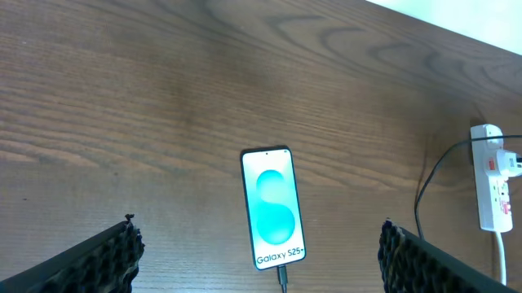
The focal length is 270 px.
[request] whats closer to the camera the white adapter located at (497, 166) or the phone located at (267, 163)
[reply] phone
